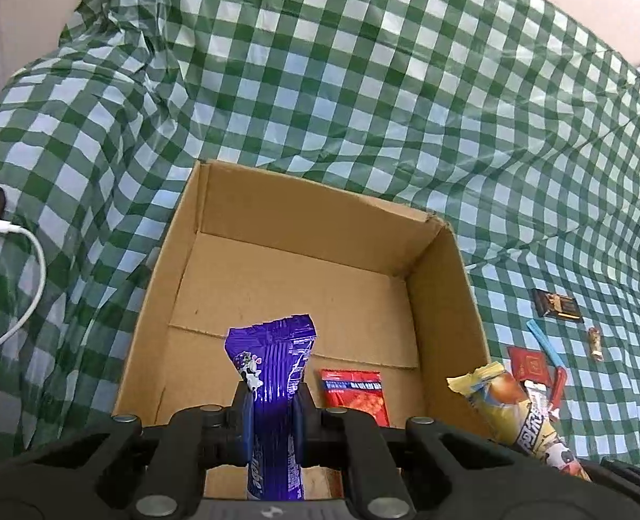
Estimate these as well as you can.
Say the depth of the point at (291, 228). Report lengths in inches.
~17.4 inches

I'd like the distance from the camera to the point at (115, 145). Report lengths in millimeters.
~412 millimeters

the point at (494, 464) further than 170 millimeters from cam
No

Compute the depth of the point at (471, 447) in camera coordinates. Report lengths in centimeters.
~8.0 centimeters

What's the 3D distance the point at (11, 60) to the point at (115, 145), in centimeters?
~62.5 centimeters

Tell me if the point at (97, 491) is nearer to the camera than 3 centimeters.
No

